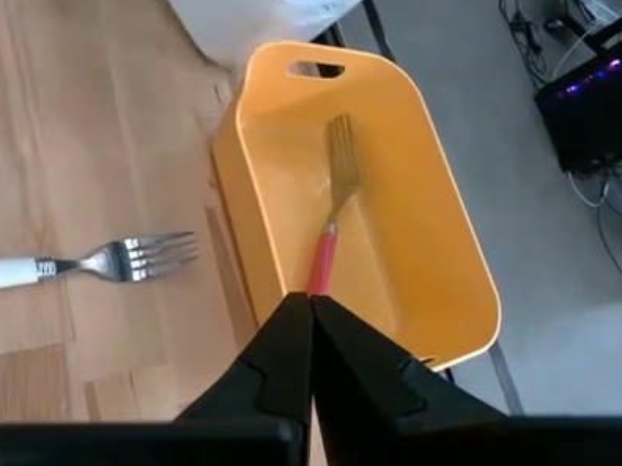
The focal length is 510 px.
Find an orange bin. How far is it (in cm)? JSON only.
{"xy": [359, 196], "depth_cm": 38.6}
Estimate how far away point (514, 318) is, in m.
1.904
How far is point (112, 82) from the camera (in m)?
0.324
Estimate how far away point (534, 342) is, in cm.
192.5
